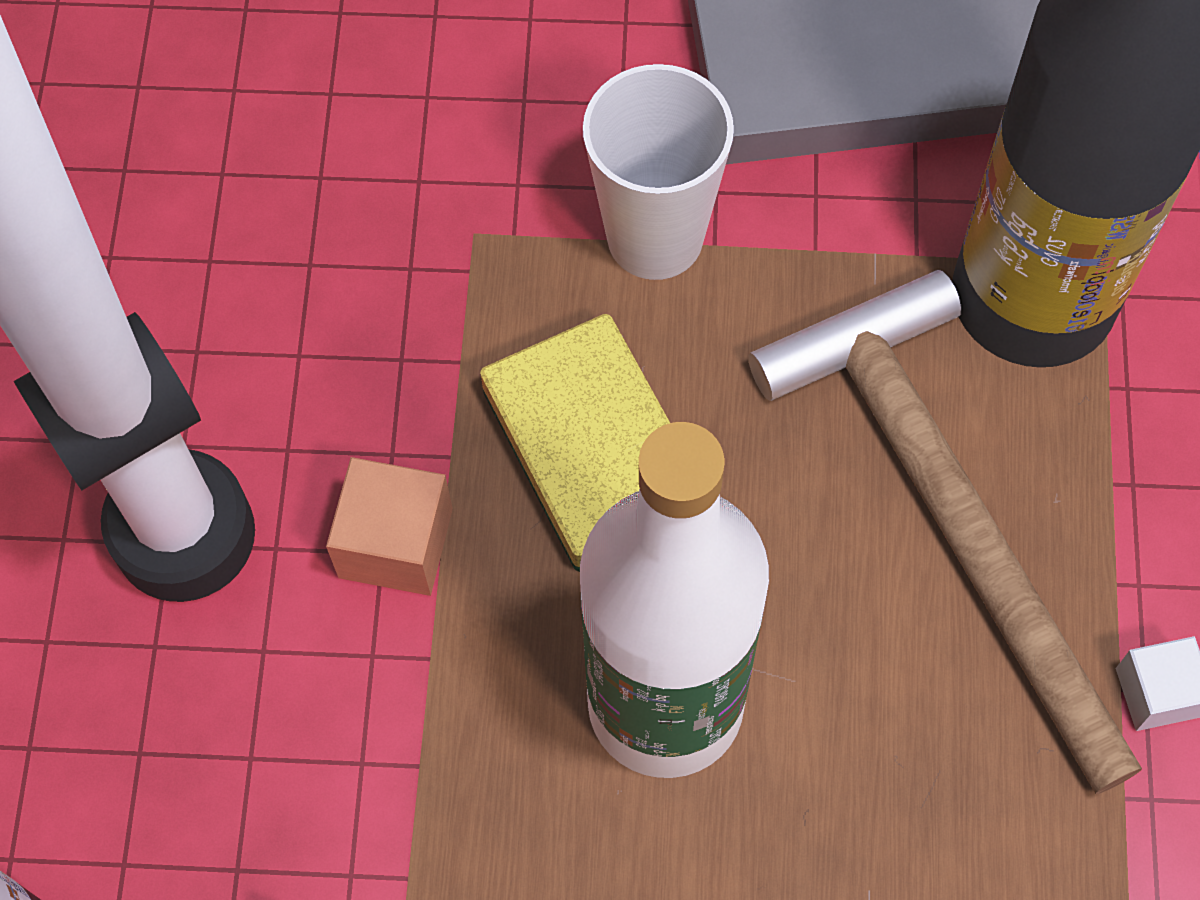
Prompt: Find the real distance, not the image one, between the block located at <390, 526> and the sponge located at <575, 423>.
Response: 110 mm

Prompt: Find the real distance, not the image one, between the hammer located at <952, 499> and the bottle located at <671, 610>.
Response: 267 mm

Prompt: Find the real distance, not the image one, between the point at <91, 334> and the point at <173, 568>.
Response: 285 mm

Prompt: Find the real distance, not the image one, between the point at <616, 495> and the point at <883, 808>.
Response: 198 mm

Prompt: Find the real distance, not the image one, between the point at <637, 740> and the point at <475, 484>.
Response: 180 mm

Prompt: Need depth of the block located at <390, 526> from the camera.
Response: 967 mm

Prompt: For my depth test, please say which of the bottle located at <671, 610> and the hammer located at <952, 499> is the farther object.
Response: The hammer

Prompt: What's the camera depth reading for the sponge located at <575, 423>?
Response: 1010 mm

